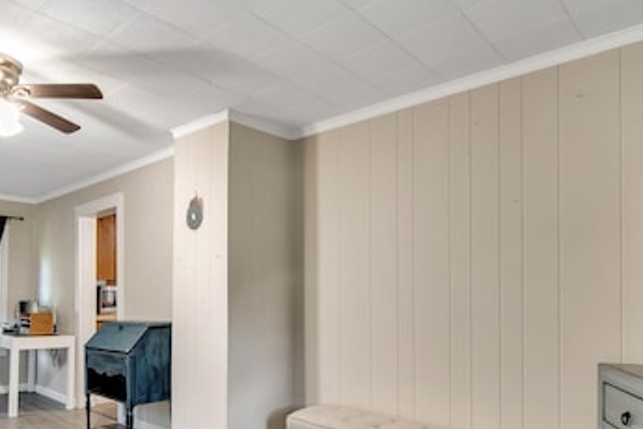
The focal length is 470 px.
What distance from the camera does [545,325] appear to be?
2664 mm

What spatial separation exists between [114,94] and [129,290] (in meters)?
2.14

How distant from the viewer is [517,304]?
108 inches

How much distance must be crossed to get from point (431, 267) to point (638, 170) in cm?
107

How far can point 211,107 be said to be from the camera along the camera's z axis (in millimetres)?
3274

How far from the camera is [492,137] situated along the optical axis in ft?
9.77

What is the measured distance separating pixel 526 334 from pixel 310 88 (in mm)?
1900

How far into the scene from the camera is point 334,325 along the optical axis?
341cm

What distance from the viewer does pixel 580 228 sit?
2.67 meters

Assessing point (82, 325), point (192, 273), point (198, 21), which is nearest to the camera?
point (198, 21)

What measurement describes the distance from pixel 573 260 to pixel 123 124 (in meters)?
3.05

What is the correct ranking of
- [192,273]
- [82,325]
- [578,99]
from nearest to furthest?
1. [578,99]
2. [192,273]
3. [82,325]

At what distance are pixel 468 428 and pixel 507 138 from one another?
1.65 metres

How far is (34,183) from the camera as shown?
5059 millimetres

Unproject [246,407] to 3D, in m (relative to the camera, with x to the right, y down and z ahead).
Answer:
(-0.54, 1.38, 3.14)

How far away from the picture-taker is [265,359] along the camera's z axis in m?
3.32

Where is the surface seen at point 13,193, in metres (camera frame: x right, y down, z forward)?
(-3.96, -0.29, 5.48)

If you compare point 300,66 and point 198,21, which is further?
point 300,66

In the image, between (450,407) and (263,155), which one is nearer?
(450,407)

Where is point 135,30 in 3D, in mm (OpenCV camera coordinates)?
(-924, -877, 2291)

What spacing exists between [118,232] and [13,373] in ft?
6.24

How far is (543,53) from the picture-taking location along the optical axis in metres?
2.86

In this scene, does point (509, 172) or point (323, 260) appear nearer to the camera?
point (509, 172)
